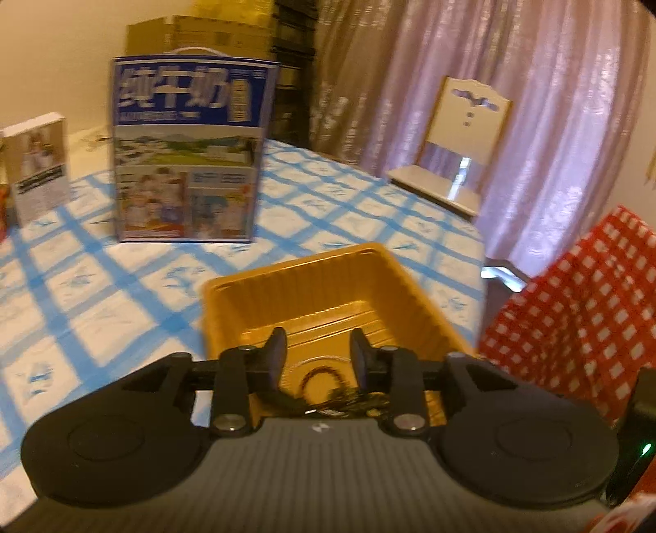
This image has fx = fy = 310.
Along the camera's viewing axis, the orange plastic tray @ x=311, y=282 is 13.6 inches out.
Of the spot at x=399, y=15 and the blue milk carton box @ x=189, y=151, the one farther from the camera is the spot at x=399, y=15.
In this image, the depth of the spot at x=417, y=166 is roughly 57.0 inches.
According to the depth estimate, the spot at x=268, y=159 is 32.9 inches from the camera.
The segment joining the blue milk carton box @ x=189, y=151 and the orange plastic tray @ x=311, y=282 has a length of 9.6 inches.
